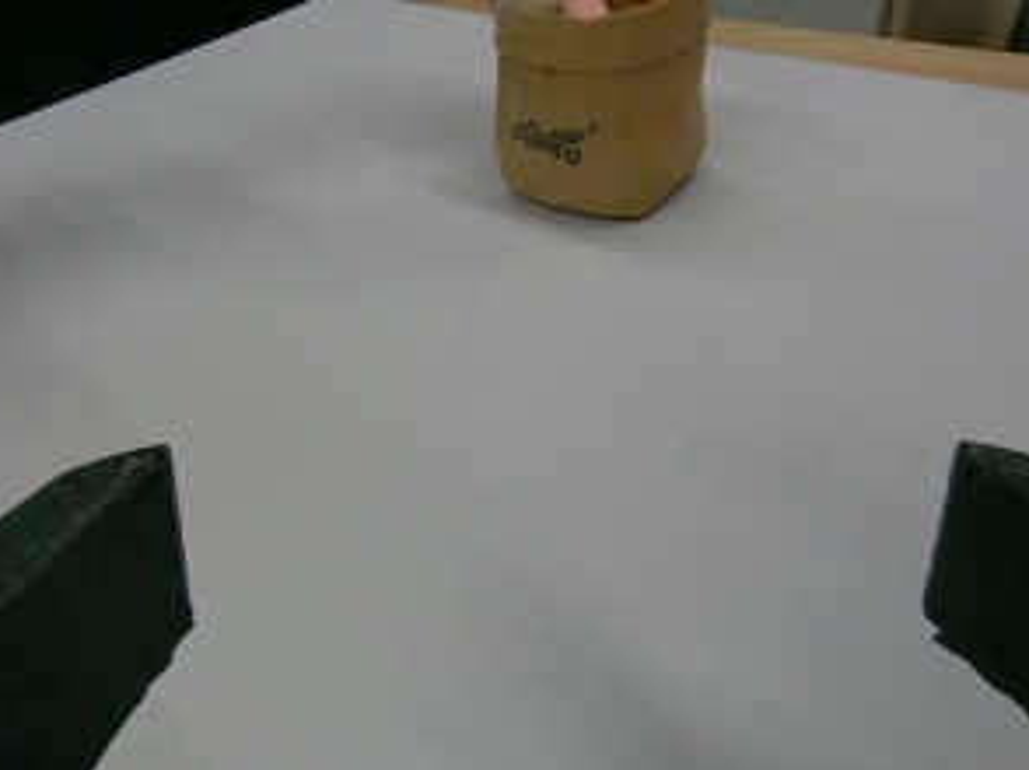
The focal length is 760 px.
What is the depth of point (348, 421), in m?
0.24
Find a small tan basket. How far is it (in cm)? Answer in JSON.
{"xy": [603, 124], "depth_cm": 27.4}
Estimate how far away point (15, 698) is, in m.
0.06
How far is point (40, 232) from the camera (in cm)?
38.0
